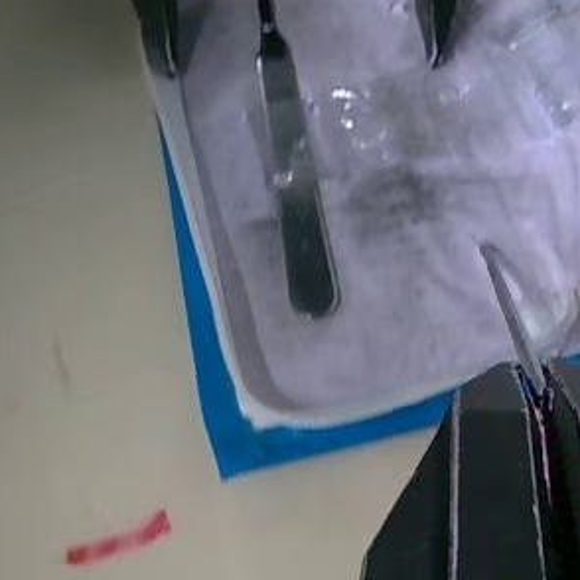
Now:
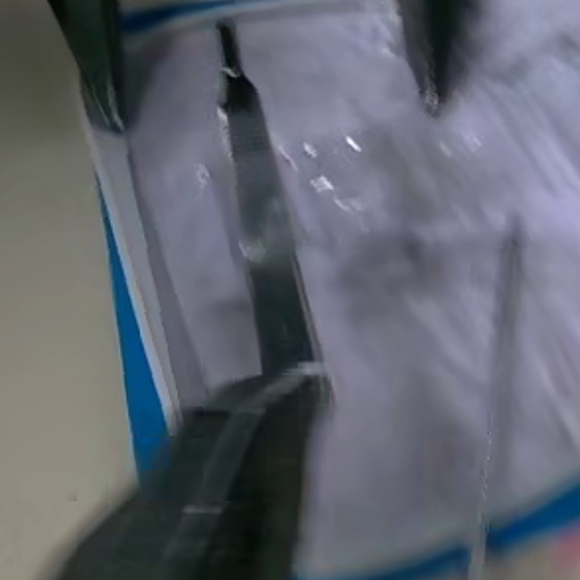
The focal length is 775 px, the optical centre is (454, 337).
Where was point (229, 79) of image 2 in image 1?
[264, 34]
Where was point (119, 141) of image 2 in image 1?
[174, 85]
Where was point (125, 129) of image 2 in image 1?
[179, 75]
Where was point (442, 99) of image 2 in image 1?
[443, 54]
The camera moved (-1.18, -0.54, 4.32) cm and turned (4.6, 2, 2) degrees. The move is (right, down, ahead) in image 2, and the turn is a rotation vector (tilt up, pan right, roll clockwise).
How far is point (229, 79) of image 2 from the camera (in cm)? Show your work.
Match in image 1: (264, 34)
Lens distortion: small
Corrected for the turn = (264, 34) rotated by (-4.6, -2, -2) degrees = (231, 108)
Disparity in y = 108 - 79 = 29 px
Pixels from centre = 108 - 337 = -229 px
Depth = (focal length * move down - pixels from centre * move ahead) / disparity = (775 * (-0.54) - (-229) * 4.32) / 29 = (-418.5 - (-989.28)) / 29 = 570.78 / 29 = 19.7 cm
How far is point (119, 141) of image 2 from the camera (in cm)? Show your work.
Match in image 1: (174, 85)
Lens distortion: small
Corrected for the turn = (174, 85) rotated by (-4.6, -2, -2) degrees = (142, 160)
Disparity in x = 142 - 119 = 23 px
Pixels from centre = 142 - 454 = -312 px
Depth = (focal length * move right - pixels from centre * move ahead) / disparity = (775 * (-1.18) - (-312) * 4.32) / 23 = (-914.5 - (-1347.84)) / 23 = 433.34 / 23 = 18.8 cm
